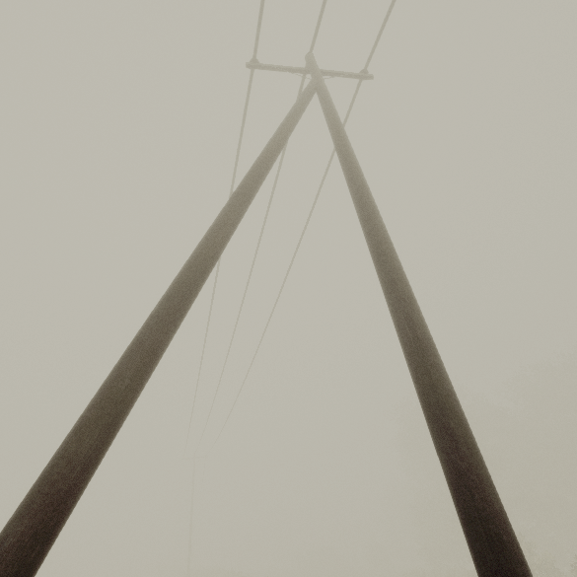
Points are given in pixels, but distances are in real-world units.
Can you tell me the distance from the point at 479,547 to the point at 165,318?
243 centimetres

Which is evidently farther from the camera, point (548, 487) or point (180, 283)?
point (548, 487)

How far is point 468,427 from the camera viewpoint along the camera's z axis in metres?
2.17

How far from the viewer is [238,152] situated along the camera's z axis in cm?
854

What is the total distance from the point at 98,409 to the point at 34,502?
0.50 m

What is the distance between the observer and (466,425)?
85.3 inches

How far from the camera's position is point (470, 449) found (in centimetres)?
206

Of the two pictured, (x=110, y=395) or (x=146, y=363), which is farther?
(x=146, y=363)

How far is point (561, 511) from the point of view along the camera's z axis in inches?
1121

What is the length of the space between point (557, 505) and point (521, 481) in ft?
16.1

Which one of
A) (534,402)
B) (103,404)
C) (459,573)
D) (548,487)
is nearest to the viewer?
(103,404)

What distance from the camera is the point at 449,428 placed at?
7.06 ft

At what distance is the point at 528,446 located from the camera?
32.9 meters

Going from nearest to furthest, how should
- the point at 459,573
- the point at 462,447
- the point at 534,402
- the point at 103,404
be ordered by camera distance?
the point at 103,404
the point at 462,447
the point at 459,573
the point at 534,402

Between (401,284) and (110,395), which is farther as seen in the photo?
(401,284)

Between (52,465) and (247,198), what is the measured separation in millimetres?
2851

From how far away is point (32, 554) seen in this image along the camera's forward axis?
1510 millimetres
